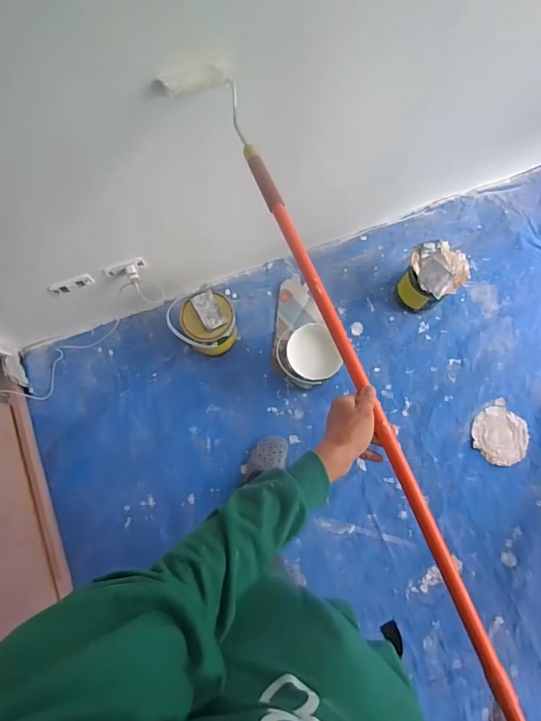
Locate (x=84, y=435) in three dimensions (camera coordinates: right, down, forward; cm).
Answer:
(-59.7, 24.1, 138.6)

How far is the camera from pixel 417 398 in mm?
1438

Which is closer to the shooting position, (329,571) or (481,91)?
(329,571)

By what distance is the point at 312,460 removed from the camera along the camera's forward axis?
494 millimetres

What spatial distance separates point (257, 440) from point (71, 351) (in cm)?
68.6

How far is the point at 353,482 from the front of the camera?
1.363 m

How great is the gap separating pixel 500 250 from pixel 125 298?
1350 mm

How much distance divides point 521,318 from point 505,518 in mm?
680

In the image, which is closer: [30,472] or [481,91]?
[30,472]

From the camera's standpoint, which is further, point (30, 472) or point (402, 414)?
point (402, 414)

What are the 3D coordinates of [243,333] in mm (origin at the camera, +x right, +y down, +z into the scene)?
(-91, -94, 1476)

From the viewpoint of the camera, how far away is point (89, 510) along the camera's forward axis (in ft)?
4.263

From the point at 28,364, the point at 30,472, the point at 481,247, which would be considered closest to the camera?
the point at 30,472

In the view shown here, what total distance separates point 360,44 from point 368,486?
4.534 ft

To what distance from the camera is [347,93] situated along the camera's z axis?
55.57 inches

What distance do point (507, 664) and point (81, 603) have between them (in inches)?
57.64

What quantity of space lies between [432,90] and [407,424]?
110.5cm

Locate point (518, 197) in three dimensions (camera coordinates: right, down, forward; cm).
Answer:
(92.7, -60.8, 161.0)

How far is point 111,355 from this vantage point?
144.5 cm

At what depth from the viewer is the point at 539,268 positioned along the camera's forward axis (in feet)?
5.055

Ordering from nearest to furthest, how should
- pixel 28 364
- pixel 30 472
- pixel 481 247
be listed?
1. pixel 30 472
2. pixel 28 364
3. pixel 481 247

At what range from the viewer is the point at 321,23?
4.231 feet

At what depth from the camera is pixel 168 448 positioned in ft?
4.544
